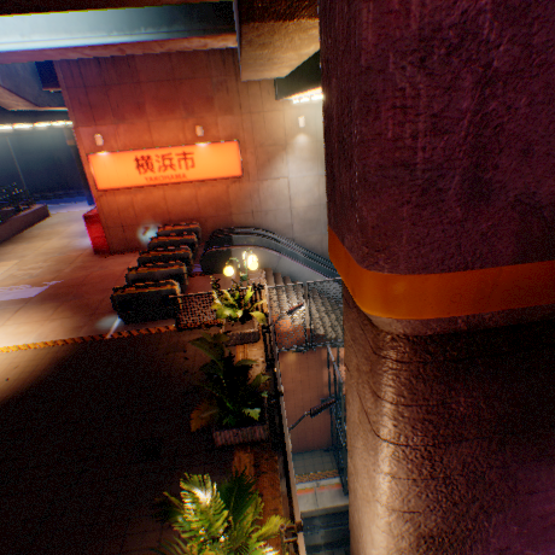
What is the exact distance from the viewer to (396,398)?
9.32 feet

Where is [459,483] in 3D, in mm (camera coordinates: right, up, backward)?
(1561, -1765, -3171)

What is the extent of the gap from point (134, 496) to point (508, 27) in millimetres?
7896

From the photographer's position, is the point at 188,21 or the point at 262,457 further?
the point at 188,21

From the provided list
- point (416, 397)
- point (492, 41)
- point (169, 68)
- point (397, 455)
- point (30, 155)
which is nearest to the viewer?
point (492, 41)

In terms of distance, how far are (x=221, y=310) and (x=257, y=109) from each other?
11115mm

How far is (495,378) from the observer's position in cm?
275

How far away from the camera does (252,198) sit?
19296 mm

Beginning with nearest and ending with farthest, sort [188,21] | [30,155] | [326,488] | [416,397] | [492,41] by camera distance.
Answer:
[492,41]
[416,397]
[188,21]
[326,488]
[30,155]

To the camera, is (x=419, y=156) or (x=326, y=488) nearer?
(x=419, y=156)

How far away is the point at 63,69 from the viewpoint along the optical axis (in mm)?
16706

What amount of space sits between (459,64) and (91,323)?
1338cm

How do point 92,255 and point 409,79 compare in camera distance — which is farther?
point 92,255

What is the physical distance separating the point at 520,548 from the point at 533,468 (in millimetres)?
1149

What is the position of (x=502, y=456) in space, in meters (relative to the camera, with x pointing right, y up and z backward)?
(1.89, -1.50, -3.09)

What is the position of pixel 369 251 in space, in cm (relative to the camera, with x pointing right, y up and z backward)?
(59, 16, -241)

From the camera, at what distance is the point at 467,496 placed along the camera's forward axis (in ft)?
10.7

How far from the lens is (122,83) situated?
1704cm

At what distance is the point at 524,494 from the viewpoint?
331 centimetres

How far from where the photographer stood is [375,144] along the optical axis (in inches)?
84.4

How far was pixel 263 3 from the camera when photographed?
4.25 meters

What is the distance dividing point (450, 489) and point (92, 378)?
939 centimetres

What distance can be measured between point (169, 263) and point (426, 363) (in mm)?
12453
